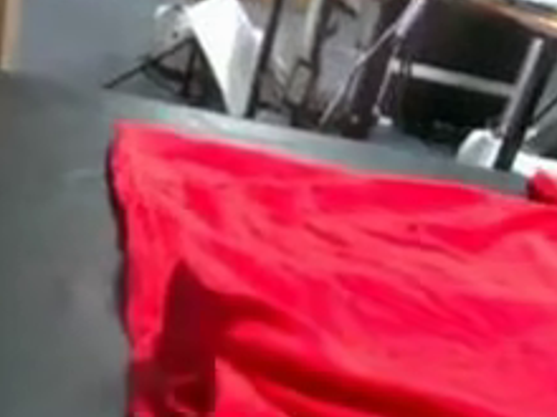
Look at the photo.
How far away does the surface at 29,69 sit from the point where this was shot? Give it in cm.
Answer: 345
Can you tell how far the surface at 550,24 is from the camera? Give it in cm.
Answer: 187
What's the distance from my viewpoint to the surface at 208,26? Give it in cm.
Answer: 327
